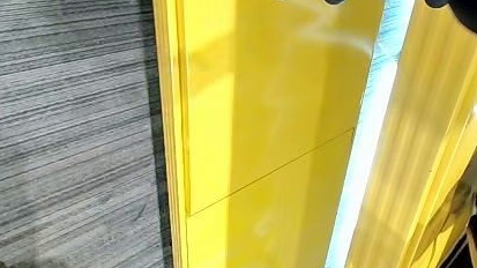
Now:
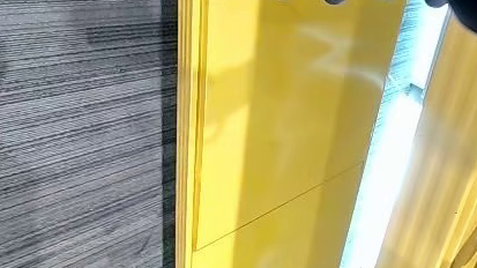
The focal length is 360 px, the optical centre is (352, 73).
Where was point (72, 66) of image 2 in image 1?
[48, 38]
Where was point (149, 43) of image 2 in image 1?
[127, 13]
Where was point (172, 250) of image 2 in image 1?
[168, 216]
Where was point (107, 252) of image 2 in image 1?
[104, 220]
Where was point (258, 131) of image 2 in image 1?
[244, 100]
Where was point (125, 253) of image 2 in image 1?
[122, 221]
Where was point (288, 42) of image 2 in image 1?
[270, 9]
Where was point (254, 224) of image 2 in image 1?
[247, 190]
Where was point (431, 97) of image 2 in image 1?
[405, 61]
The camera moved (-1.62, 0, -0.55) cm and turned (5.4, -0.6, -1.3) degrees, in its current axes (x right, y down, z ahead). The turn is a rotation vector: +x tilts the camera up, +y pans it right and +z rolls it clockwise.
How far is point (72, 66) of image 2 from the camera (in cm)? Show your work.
In image 1: (48, 38)
Lens distortion: small
Without the rotation = (48, 38) rotated by (-5.4, 0.6, 1.3) degrees = (57, 65)
Disparity in x = 57 - 72 = -15 px
Pixels from centre = 57 - 352 = -295 px
Depth = (focal length * move right - pixels from centre * move ahead) / disparity = (360 * (-1.62) - (-295) * (-0.55)) / (-15) = (-583.2 - 162.25) / (-15) = -745.45 / (-15) = 49.7 cm
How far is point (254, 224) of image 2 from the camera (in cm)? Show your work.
In image 1: (247, 190)
Lens distortion: small
Without the rotation = (247, 190) rotated by (-5.4, 0.6, 1.3) degrees = (244, 226)
Disparity in x = 244 - 254 = -10 px
Pixels from centre = 244 - 352 = -108 px
Depth = (focal length * move right - pixels from centre * move ahead) / disparity = (360 * (-1.62) - (-108) * (-0.55)) / (-10) = (-583.2 - 59.4) / (-10) = -642.6 / (-10) = 64.3 cm
